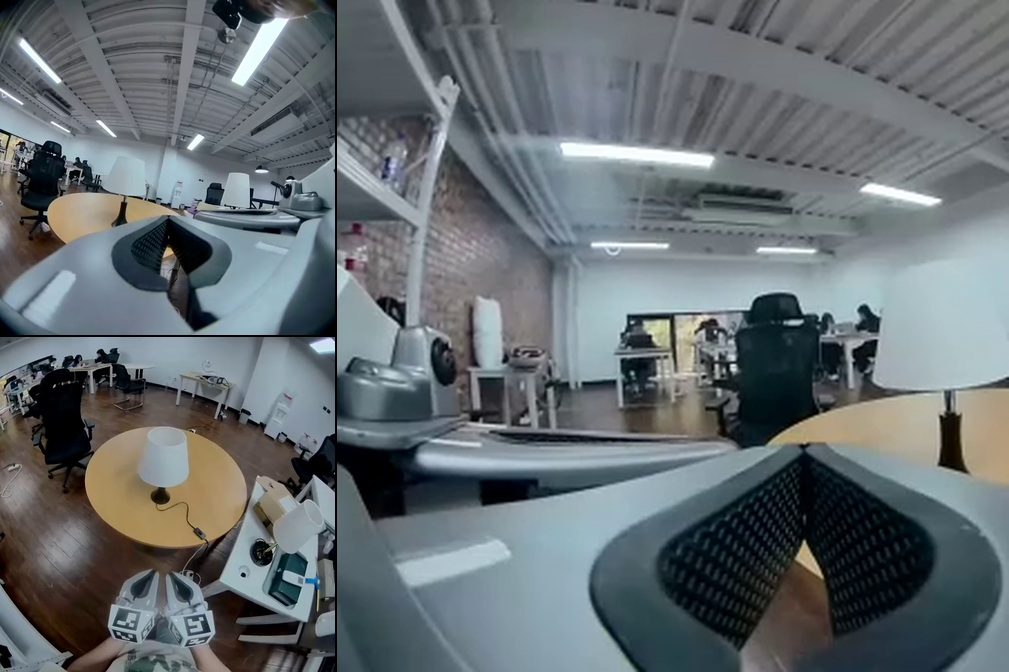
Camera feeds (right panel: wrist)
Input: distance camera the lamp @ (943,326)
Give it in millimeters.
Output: Close to 329 mm.
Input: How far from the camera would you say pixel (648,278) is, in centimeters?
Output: That's 580 cm.
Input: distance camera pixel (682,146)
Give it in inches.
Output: Looks like 137 in.
